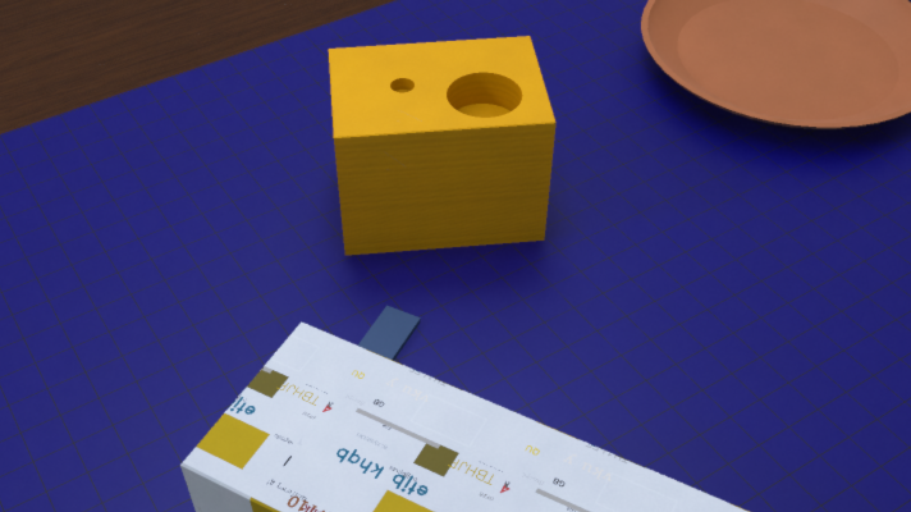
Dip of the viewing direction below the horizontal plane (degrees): 45
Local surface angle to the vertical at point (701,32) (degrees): 90
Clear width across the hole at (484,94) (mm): 36
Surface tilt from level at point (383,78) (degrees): 1
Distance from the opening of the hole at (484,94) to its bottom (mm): 19
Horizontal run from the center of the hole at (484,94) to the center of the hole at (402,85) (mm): 40
